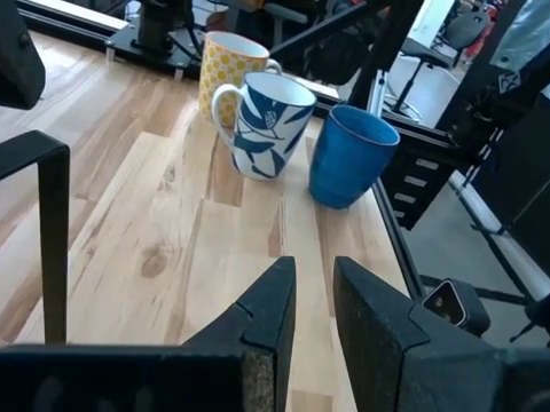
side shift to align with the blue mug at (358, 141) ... right by 65 mm
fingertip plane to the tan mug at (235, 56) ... 404 mm
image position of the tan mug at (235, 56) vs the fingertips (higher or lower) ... higher
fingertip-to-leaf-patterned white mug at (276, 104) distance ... 305 mm
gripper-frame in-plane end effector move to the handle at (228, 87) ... left by 72 mm; up by 43 mm
